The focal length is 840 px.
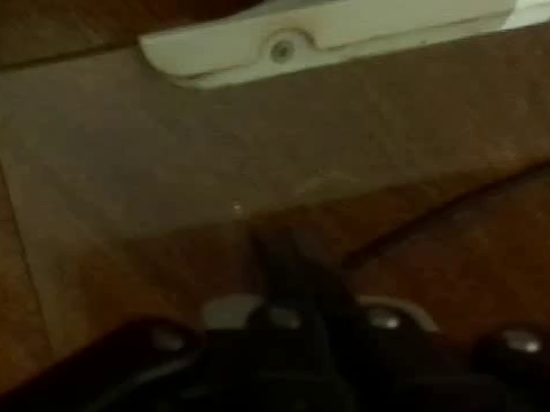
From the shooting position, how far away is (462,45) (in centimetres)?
27.7

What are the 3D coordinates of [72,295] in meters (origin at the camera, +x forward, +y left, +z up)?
(0.278, 0.068, -0.031)

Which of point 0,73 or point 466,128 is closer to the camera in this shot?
point 0,73

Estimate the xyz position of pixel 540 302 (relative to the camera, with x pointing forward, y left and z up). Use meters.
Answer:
(0.339, -0.097, -0.036)

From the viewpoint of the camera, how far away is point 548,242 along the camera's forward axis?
32.6cm

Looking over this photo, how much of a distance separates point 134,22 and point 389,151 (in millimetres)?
97

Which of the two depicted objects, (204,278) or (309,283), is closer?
(309,283)

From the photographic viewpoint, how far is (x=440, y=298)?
12.75 inches

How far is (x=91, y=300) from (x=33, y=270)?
23mm

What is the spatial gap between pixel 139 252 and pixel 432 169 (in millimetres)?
103

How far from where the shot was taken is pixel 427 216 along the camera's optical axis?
305 millimetres

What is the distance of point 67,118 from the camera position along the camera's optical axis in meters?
0.249

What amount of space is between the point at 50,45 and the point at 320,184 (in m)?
0.101

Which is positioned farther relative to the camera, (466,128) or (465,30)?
(466,128)

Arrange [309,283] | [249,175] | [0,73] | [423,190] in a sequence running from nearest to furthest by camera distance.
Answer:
1. [309,283]
2. [0,73]
3. [249,175]
4. [423,190]

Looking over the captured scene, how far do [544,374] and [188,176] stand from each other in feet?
0.541

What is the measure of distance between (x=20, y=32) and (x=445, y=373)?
16.8 centimetres

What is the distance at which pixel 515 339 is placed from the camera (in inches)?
5.09

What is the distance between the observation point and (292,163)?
0.279 m

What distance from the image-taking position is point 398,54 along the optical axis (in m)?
0.273

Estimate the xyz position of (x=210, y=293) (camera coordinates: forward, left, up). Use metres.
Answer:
(0.294, 0.023, -0.031)

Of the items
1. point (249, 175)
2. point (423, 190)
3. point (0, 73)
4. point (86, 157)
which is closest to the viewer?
point (0, 73)

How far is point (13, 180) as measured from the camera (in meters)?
0.253
